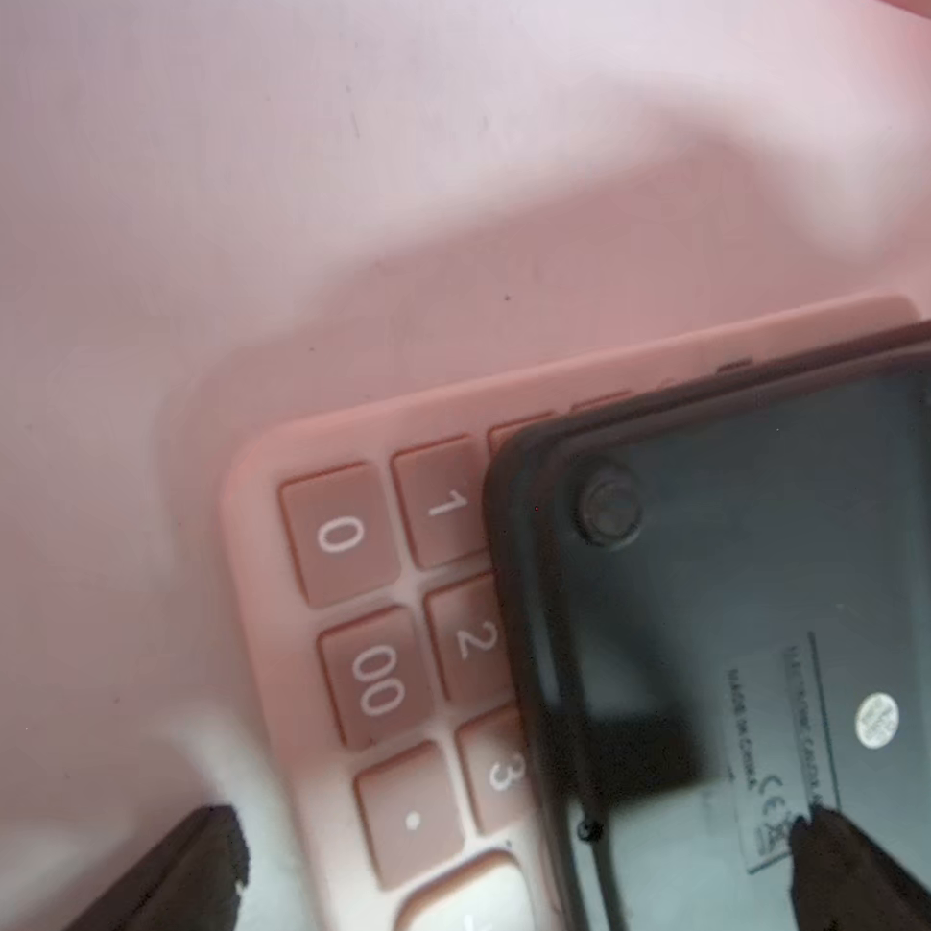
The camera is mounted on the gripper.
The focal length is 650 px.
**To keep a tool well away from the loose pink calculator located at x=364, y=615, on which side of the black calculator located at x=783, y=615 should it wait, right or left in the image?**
right

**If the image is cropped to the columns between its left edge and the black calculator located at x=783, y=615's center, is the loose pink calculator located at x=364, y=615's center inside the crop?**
yes

